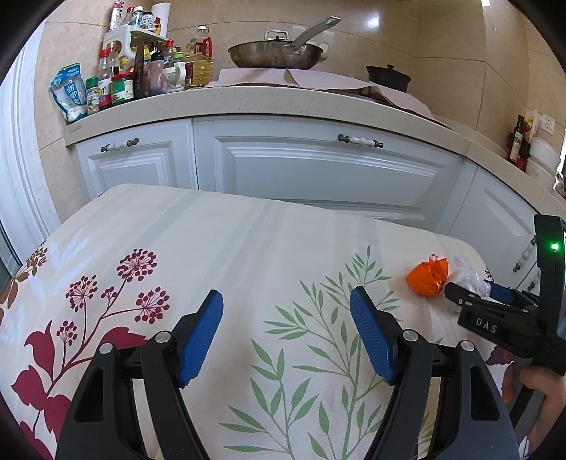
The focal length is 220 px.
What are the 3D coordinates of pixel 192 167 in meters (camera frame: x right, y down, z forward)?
(-0.223, -0.168, 0.464)

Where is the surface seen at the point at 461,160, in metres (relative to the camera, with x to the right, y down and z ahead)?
(0.576, -0.253, 0.502)

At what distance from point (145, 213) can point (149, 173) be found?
227mm

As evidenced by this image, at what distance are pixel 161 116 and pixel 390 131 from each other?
538 millimetres

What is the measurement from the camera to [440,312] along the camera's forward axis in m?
0.18

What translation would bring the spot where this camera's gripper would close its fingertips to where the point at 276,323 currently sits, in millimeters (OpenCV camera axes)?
(-8, 39, 44)

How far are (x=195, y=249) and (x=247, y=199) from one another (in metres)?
0.13

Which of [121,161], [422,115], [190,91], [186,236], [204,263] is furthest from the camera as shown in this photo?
[422,115]

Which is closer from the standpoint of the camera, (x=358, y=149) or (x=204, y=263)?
(x=204, y=263)

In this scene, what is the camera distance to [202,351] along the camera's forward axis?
73 mm

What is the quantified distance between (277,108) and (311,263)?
33.8cm

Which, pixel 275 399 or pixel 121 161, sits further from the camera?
pixel 121 161

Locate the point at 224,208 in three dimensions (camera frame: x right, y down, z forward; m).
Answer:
(-0.092, -0.044, 0.312)

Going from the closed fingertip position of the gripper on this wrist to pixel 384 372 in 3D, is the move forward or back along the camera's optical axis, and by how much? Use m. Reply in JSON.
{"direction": "back", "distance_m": 0.070}

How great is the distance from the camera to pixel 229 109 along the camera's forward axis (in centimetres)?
38.3

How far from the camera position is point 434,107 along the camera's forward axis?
0.68m

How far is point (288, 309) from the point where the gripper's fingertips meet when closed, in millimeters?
64

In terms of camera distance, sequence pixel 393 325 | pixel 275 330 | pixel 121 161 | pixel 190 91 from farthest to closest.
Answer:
pixel 121 161, pixel 190 91, pixel 275 330, pixel 393 325

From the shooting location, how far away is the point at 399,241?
0.28 metres

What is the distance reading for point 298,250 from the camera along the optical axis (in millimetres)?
252

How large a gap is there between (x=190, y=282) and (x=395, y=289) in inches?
8.55

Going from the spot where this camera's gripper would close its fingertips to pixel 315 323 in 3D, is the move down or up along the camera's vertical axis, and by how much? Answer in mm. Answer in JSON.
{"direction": "down", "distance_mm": 40}

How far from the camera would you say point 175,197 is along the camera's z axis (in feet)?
1.09

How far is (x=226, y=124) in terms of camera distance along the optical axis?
1.362 feet

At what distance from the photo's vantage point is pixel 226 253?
238 mm

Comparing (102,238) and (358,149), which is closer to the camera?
(102,238)

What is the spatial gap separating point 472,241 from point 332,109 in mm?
582
